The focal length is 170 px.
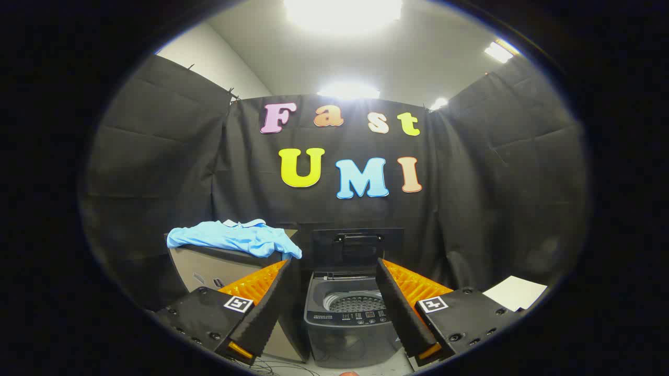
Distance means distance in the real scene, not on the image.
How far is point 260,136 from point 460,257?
1.676 meters

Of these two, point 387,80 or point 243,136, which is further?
point 387,80

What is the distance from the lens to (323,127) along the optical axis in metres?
1.199

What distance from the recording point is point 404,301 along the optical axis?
0.074 meters

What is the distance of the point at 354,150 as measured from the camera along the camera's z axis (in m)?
1.175

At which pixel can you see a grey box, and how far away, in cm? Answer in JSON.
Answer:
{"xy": [212, 268], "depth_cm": 30.1}

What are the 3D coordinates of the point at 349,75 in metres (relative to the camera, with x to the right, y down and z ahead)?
(0.180, -2.159, 2.060)

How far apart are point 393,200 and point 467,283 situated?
86.6cm

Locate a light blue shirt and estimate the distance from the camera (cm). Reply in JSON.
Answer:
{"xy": [233, 238], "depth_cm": 34.8}

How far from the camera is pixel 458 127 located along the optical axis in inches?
37.27

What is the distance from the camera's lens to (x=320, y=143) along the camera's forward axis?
118.3cm

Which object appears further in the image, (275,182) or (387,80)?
(387,80)

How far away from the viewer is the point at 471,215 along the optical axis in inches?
32.35

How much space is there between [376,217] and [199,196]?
1171mm

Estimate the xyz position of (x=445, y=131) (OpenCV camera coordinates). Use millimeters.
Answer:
(846, -578, 1080)

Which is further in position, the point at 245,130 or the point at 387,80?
the point at 387,80

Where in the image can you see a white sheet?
(515, 292)

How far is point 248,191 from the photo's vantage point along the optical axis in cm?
102.4

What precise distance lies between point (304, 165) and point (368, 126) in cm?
59.7

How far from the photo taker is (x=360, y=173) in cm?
115.5

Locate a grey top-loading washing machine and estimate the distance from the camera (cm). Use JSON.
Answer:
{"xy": [347, 318], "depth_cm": 35.5}
